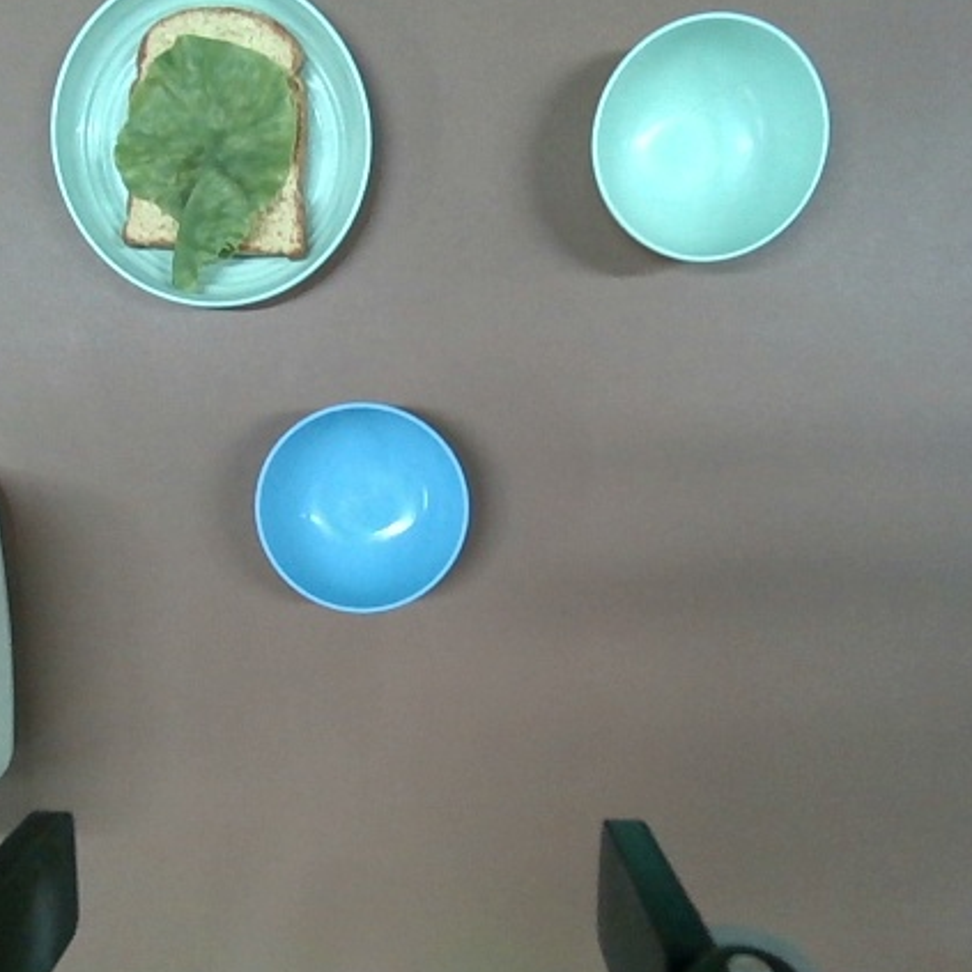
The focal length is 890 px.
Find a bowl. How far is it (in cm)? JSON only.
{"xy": [713, 113], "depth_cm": 54.4}
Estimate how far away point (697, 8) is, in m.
0.544
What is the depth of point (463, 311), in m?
0.589
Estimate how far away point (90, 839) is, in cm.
68.1
